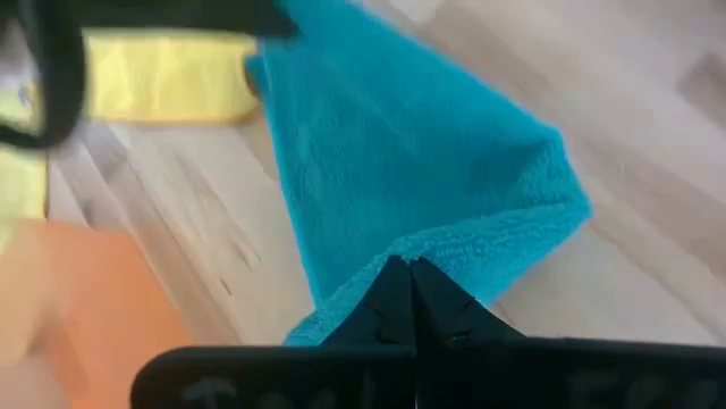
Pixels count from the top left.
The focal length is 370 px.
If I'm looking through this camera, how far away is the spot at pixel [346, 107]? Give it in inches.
approximately 8.4 in
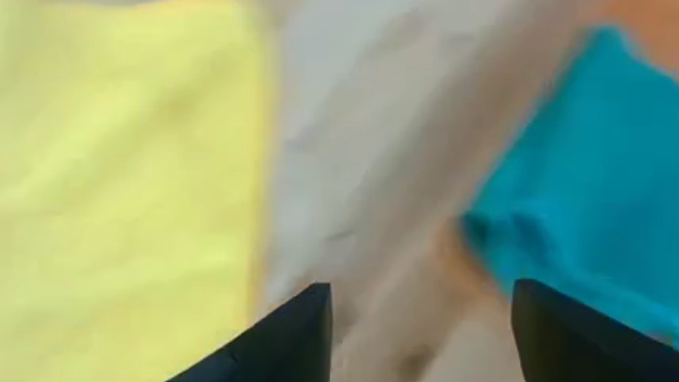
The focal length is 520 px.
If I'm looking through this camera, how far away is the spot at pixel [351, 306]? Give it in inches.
approximately 10.4 in
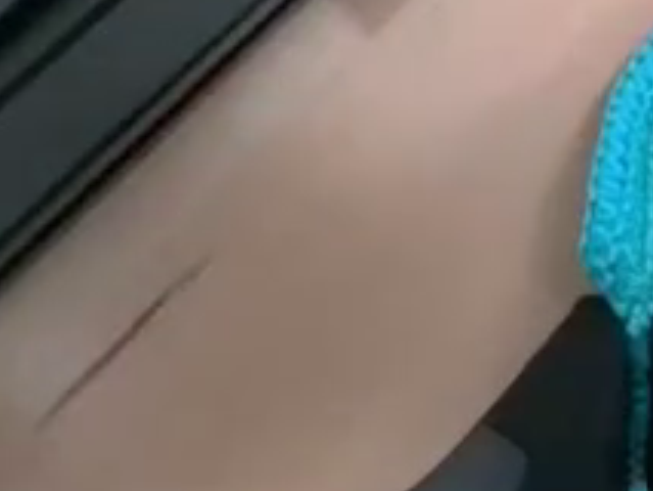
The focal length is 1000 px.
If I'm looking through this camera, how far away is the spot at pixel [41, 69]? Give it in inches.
approximately 3.5 in
